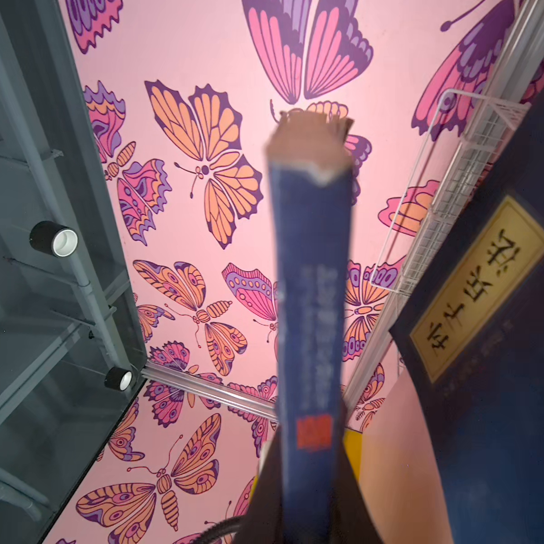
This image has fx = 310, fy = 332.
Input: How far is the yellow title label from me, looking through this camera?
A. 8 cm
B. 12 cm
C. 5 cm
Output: B
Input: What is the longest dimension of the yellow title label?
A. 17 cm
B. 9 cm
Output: B
